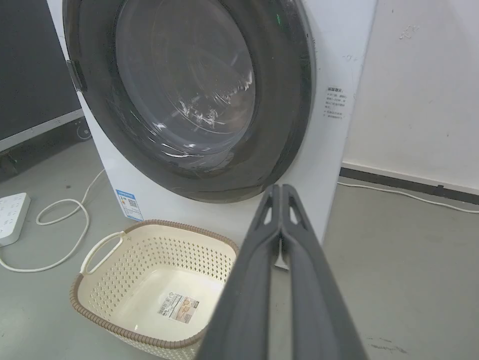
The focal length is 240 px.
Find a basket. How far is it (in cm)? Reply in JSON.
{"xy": [148, 293], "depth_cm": 59.3}
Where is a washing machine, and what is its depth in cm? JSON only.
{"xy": [214, 79], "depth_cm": 46.1}
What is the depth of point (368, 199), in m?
0.93
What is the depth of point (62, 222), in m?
0.78
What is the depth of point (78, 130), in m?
1.21
